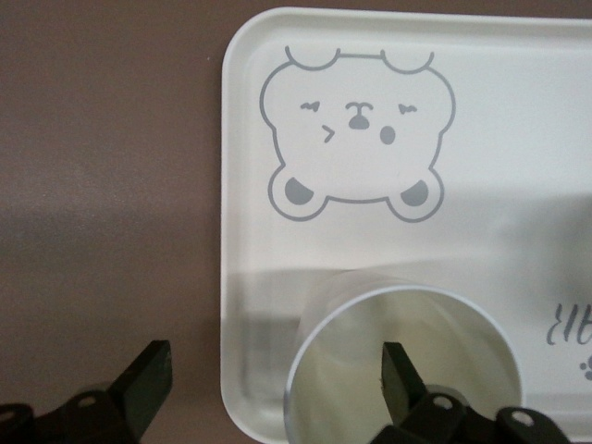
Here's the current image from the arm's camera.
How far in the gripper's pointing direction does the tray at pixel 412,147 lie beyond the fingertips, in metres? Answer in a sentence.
Only counting the approach direction, the tray at pixel 412,147 is forward of the fingertip plane by 0.036 metres.
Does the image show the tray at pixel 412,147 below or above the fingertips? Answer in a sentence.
In the image, the tray at pixel 412,147 is above the fingertips.
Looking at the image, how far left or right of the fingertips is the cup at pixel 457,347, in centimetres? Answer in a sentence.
The side-to-side move that centers the gripper on the cup at pixel 457,347 is 8.8 centimetres right.
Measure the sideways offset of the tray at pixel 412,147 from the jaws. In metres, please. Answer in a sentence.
The left/right displacement of the tray at pixel 412,147 relative to the tool tip is 0.071 metres right.
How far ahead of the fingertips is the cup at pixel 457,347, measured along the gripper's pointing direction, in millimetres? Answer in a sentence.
Ignoring sideways offset, the cup at pixel 457,347 is ahead of the fingertips along the tool axis by 11 millimetres.
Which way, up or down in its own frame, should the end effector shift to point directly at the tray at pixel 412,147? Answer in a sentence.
For pointing at the tray at pixel 412,147, the required vertical shift in the gripper's frame is up.
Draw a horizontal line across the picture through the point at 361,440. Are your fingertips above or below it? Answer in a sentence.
The fingertips appear above the point at 361,440 in the picture.
